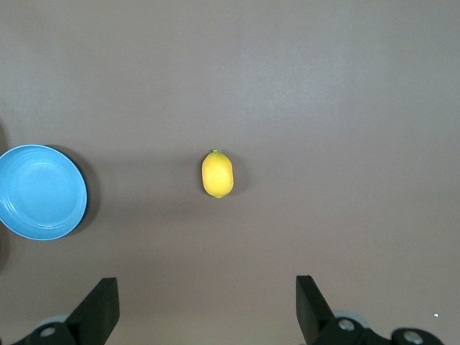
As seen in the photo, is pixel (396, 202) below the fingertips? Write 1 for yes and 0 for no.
0

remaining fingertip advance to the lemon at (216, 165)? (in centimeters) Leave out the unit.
39.6

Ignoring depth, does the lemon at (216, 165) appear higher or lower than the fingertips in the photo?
higher

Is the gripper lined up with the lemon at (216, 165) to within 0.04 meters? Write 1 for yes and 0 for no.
1

